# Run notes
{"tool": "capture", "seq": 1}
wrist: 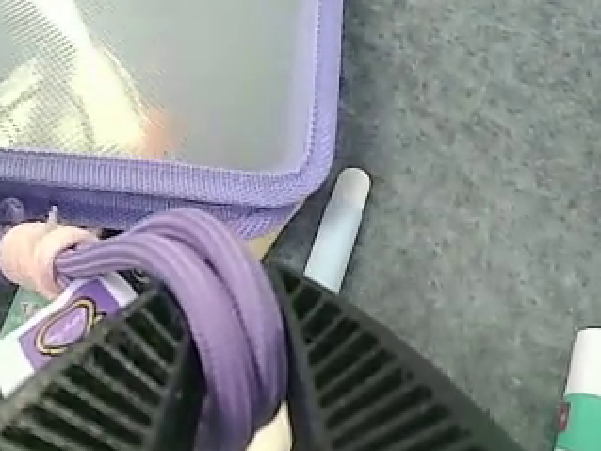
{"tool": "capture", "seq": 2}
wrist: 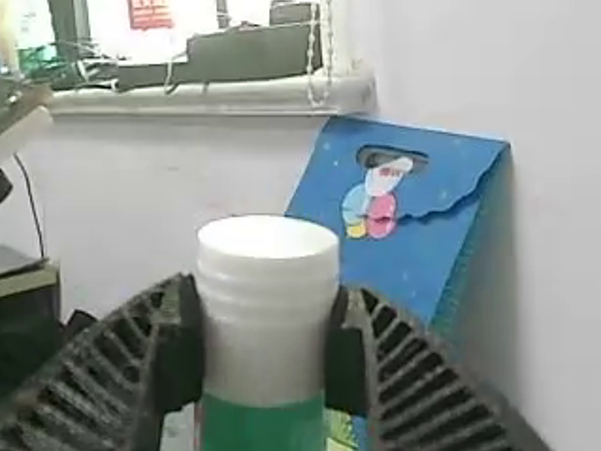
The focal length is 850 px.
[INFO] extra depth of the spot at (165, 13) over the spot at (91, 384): 112.1 cm
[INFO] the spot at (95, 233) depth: 122.2 cm
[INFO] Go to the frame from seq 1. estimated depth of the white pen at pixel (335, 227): 27.4 cm
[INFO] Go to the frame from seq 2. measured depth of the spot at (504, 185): 61.2 cm
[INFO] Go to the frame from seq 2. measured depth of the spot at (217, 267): 12.1 cm
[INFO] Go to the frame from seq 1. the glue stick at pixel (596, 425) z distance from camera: 24.8 cm
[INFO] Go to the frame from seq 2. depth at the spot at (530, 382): 62.2 cm
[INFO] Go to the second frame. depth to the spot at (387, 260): 62.8 cm
